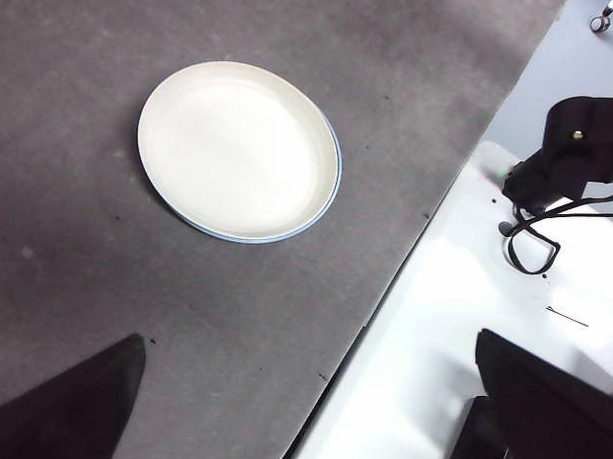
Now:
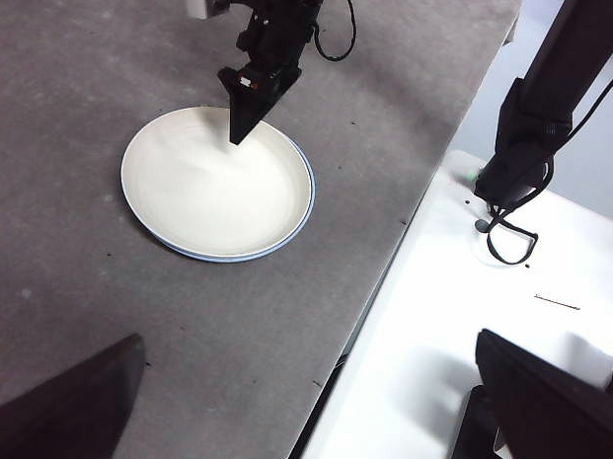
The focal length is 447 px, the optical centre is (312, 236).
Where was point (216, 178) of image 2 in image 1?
[237, 144]
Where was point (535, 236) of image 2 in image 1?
[557, 245]
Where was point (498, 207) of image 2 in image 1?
[525, 211]
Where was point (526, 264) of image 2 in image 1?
[544, 274]
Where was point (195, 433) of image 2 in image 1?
[197, 417]
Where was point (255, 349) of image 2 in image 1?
[263, 336]
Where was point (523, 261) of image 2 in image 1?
[542, 271]
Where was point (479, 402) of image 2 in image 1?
[480, 412]
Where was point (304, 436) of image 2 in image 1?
[305, 429]
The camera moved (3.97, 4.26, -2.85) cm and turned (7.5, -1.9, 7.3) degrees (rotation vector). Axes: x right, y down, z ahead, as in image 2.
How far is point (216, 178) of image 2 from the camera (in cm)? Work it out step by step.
Match in image 1: (237, 144)
Lens distortion: small
With the camera's turn undone = (237, 144) rotated by (-7.5, 1.9, -7.3) degrees = (246, 213)
Shift in y = 213 − 178 = 35 px
Pixels from centre = 213 − 236 = -23 px
Depth = (focal length × move down − pixels from centre × move ahead) ÷ shift = (447 × 4.26 − (-23) × (-2.85)) ÷ 35 = (1904.22 − 65.55) ÷ 35 = 1838.67 ÷ 35 = 52.5 cm
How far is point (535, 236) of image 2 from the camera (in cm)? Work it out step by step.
Match in image 1: (557, 245)
Lens distortion: small
With the camera's turn undone = (557, 245) rotated by (-7.5, 1.9, -7.3) degrees = (581, 271)
Shift in x = 581 − 535 = 46 px
Pixels from centre = 581 − 312 = 269 px
Depth = (focal length × move right − pixels from centre × move ahead) ÷ shift = (447 × 3.97 − 269 × (-2.85)) ÷ 46 = (1774.59 − (-766.65)) ÷ 46 = 2541.24 ÷ 46 = 55.2 cm
